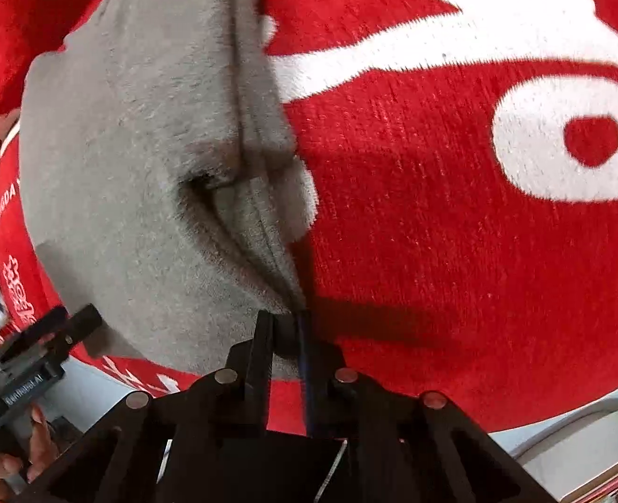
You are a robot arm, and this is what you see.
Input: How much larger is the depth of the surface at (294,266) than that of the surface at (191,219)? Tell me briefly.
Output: Looks like 26 millimeters.
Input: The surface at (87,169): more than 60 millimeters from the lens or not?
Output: Yep.
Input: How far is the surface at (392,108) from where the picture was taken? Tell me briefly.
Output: 112 millimeters, roughly.
